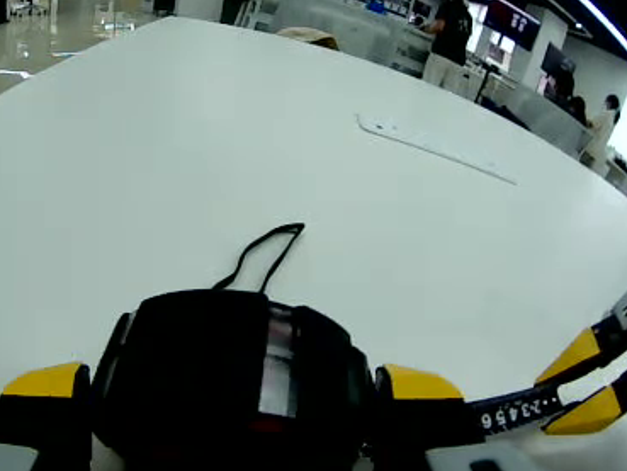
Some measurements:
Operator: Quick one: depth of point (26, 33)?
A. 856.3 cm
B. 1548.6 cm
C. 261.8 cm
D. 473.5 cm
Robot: C.
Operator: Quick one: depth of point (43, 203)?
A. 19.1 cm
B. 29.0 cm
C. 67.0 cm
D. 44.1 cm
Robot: A.
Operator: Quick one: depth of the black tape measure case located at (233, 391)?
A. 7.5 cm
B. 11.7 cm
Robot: A.
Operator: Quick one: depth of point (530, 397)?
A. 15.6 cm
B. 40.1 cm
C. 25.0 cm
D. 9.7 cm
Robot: A.
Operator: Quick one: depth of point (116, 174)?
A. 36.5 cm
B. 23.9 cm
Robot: B.
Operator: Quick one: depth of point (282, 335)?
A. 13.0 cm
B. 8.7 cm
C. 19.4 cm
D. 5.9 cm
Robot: B.
